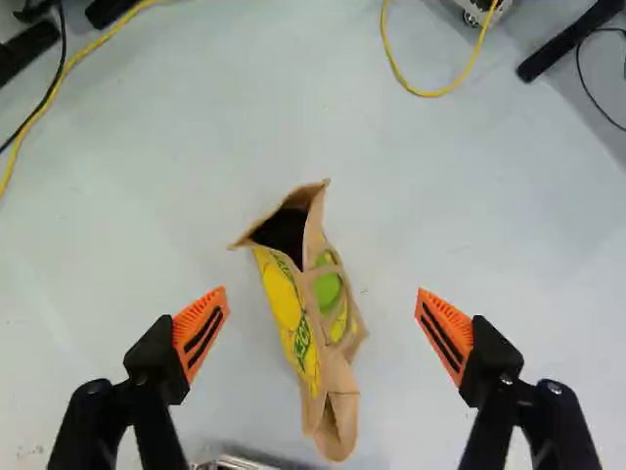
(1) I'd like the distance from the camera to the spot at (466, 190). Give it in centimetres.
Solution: 70.5 centimetres.
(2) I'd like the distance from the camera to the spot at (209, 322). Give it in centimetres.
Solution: 14.9 centimetres.
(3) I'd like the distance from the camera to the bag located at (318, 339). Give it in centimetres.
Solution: 40.6 centimetres.
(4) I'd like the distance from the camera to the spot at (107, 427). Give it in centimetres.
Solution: 9.9 centimetres.
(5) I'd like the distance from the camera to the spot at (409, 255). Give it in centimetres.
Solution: 69.2 centimetres.
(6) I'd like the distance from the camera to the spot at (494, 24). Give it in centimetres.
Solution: 74.2 centimetres.
